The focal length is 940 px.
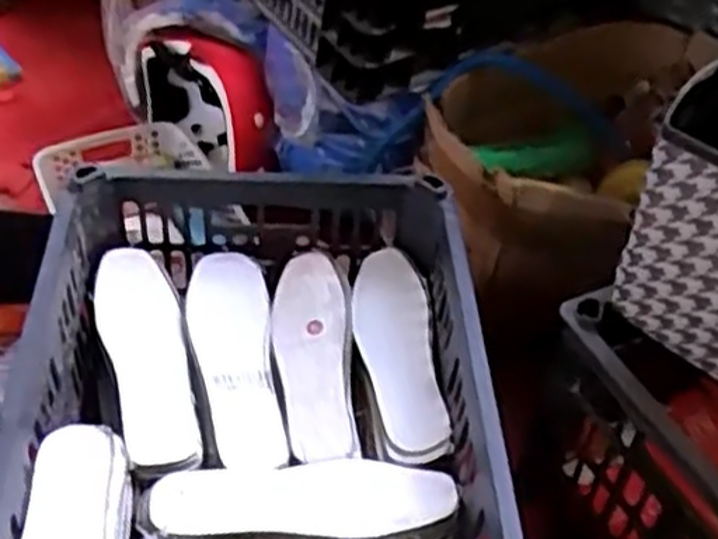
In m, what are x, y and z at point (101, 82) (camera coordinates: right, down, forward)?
(-0.356, -0.259, 1.300)

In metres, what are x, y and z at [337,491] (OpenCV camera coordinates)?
(-0.017, 0.169, 0.716)

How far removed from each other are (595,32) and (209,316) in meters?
0.555

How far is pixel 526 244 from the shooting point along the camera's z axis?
902mm

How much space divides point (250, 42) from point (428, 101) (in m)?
0.311

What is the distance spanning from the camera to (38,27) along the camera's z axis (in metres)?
1.441

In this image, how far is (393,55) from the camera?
35.50 inches

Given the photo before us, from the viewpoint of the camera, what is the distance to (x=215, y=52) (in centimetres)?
116.5

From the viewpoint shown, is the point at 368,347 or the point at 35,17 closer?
the point at 368,347

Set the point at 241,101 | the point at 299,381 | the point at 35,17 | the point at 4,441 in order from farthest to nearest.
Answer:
the point at 35,17 → the point at 241,101 → the point at 299,381 → the point at 4,441

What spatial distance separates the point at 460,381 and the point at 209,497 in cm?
21.7

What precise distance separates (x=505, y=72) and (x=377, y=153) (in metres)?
0.162

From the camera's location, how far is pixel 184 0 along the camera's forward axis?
46.42 inches

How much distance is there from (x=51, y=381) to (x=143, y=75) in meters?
0.593

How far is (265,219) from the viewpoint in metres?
0.879

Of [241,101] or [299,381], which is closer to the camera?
[299,381]

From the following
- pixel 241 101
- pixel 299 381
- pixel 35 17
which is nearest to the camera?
pixel 299 381

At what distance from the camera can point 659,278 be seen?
0.701 m

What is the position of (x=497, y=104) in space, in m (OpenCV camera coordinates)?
(0.150, -0.179, 1.026)

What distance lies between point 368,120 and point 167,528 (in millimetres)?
499

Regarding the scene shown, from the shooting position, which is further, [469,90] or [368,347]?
[469,90]

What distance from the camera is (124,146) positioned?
1.219m

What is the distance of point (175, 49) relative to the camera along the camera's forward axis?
1.177 metres
